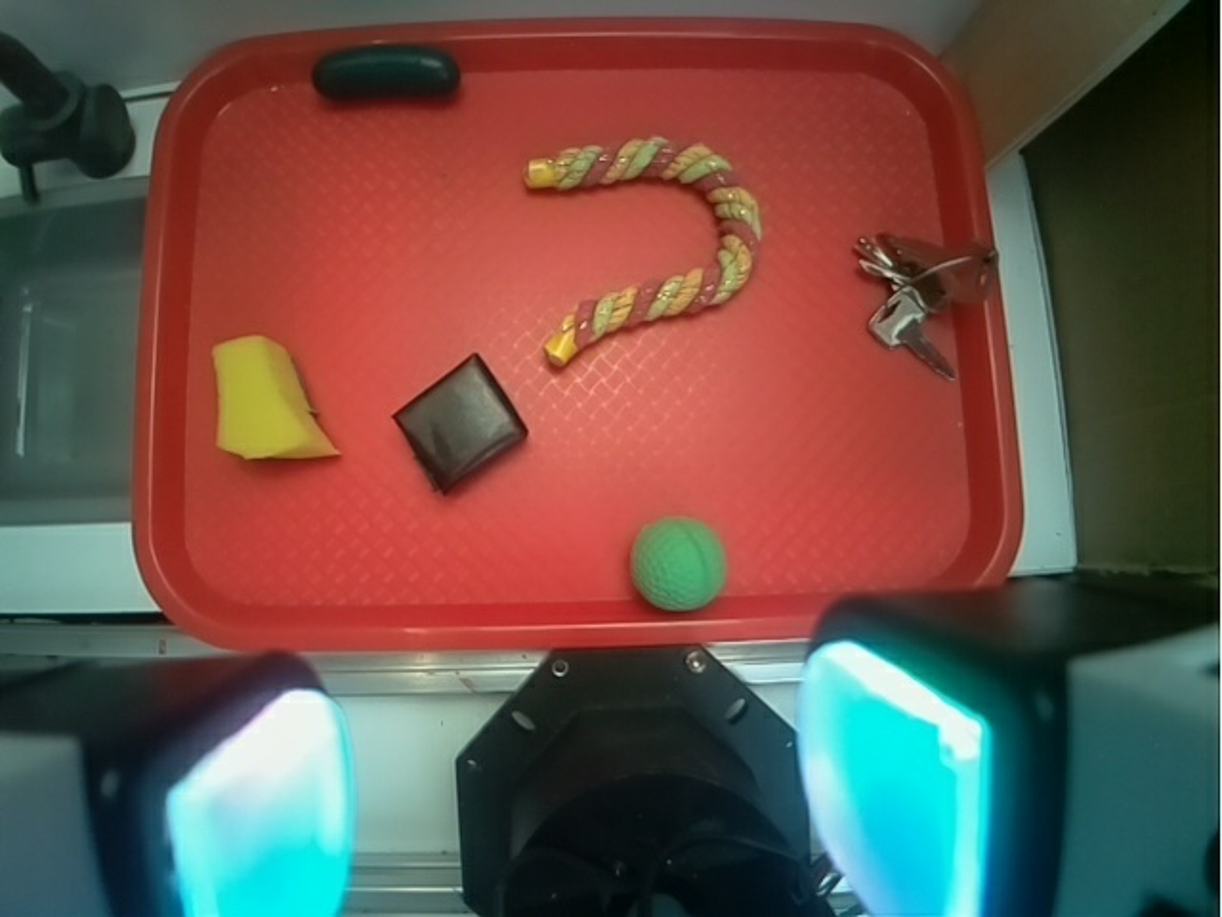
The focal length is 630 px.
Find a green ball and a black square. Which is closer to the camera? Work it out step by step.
Green ball: pixel (680, 562), depth: about 25.2 cm
Black square: pixel (461, 419), depth: about 28.1 cm
Comparison: 25.2 < 28.1
Closer: green ball
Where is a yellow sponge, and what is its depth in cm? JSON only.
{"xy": [266, 400], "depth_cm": 27.2}
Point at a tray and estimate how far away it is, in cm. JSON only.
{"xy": [573, 614], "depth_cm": 28.0}
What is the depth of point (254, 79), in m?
0.309
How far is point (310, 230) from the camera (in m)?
0.304
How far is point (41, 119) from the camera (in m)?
0.280
